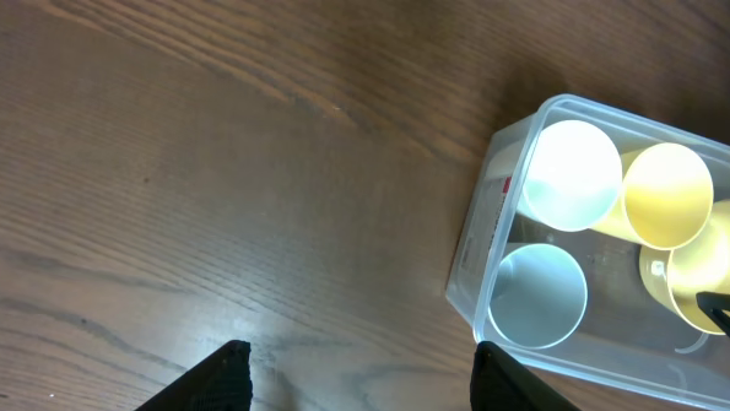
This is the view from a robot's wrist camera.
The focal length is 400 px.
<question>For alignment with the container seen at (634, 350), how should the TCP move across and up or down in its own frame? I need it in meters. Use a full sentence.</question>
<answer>To line the gripper up with the container seen at (634, 350) in its own frame, it should move 0.28 m to the right and 0.22 m down.</answer>
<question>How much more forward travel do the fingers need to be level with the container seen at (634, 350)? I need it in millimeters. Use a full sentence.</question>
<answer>The forward offset of the container seen at (634, 350) from the gripper's fingertips along the approach axis is 228 mm.</answer>
